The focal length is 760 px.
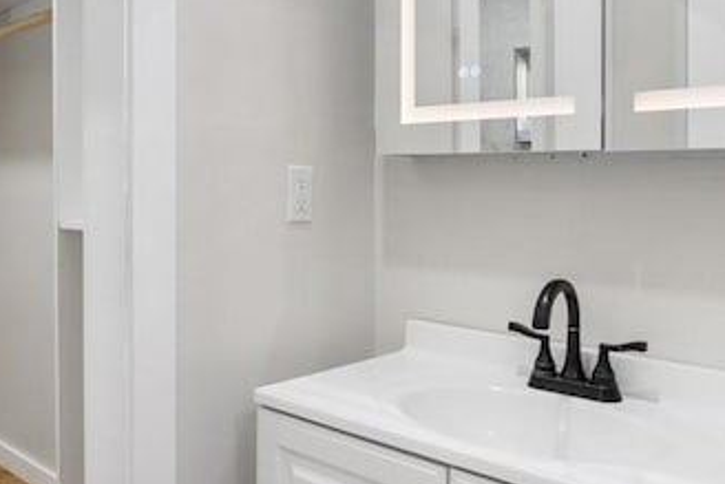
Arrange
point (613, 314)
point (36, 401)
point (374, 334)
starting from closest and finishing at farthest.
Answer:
1. point (613, 314)
2. point (374, 334)
3. point (36, 401)

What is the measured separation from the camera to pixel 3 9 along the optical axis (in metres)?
2.92

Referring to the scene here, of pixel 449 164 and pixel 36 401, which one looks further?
pixel 36 401

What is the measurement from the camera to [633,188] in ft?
4.88

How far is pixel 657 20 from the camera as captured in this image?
1335mm

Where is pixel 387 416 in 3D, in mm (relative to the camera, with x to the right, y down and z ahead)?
(35, 281, 1290)

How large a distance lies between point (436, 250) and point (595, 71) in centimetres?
53

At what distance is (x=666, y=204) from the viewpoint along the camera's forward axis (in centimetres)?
145

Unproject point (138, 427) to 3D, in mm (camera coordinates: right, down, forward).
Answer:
(-403, 331, 1347)

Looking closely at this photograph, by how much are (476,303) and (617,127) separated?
0.50m

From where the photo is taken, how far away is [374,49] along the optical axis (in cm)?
178

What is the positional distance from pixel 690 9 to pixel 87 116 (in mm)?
1065

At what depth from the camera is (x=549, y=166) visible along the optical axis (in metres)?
1.58

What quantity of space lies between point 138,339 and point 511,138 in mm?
795

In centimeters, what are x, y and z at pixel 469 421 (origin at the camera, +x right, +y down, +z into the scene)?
(19, 33, 151)

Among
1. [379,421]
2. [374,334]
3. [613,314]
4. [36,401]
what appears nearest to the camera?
[379,421]

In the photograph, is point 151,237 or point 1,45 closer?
point 151,237

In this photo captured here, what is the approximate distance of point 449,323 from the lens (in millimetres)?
1733

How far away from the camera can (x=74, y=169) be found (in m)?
1.91

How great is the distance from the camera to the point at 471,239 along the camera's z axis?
1696 millimetres

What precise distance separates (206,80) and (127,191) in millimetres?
266

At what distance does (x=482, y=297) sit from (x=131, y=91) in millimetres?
855
